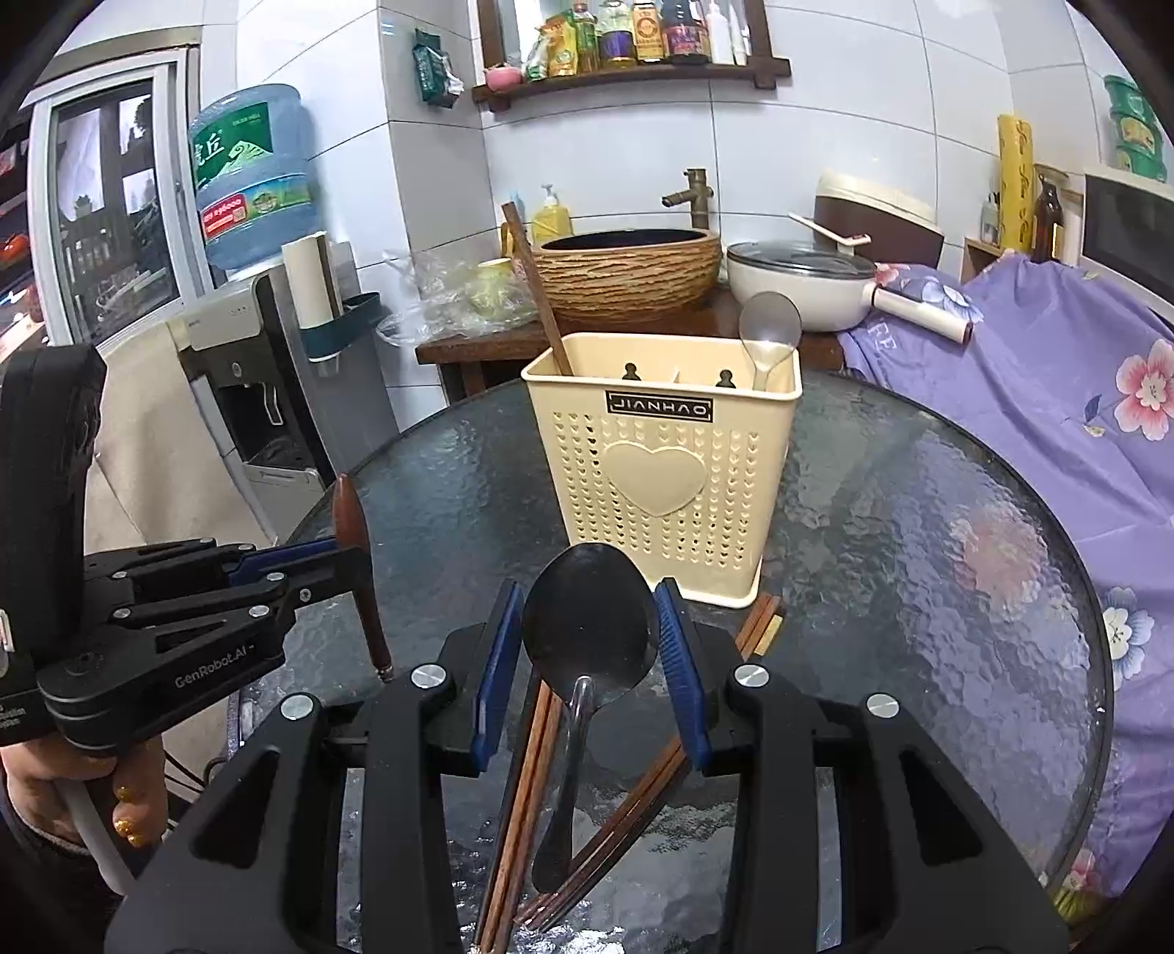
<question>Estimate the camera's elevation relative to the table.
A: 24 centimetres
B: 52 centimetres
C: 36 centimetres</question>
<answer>A: 24 centimetres</answer>
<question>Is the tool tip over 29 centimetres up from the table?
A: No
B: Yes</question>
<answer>A: No</answer>
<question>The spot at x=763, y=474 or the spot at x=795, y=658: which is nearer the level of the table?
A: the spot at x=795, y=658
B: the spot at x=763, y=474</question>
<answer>A: the spot at x=795, y=658</answer>
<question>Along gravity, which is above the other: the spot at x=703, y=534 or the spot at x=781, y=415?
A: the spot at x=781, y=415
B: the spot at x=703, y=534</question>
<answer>A: the spot at x=781, y=415</answer>
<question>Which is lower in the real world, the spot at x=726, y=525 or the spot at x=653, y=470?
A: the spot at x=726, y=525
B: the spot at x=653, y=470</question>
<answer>A: the spot at x=726, y=525</answer>
